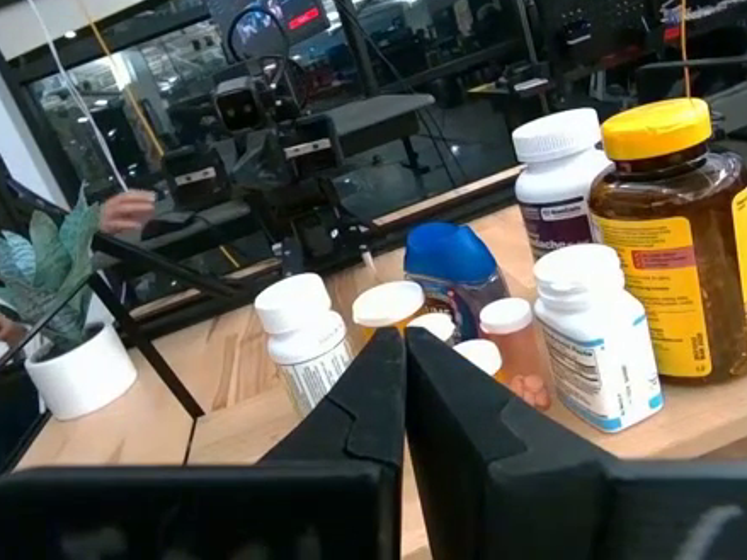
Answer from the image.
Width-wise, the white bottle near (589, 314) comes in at 0.045m.
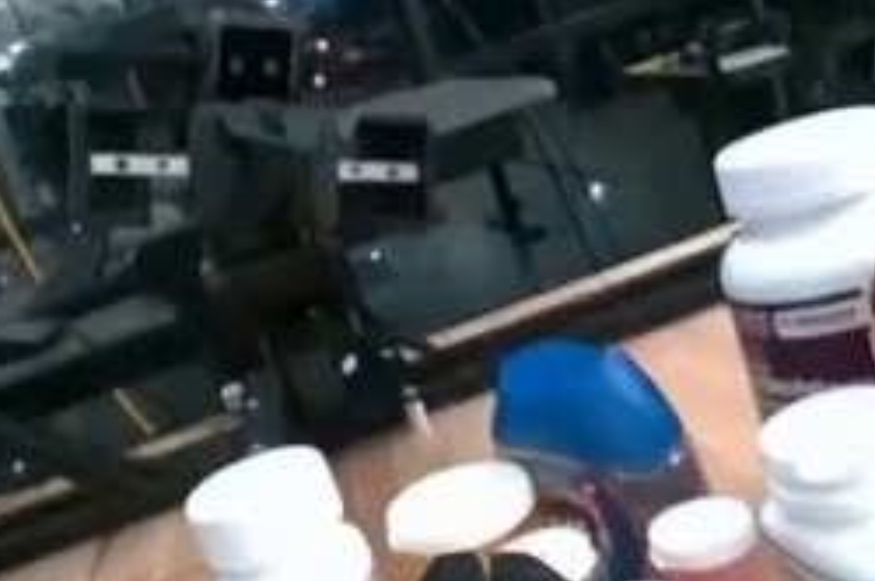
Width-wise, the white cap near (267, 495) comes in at 0.042m.
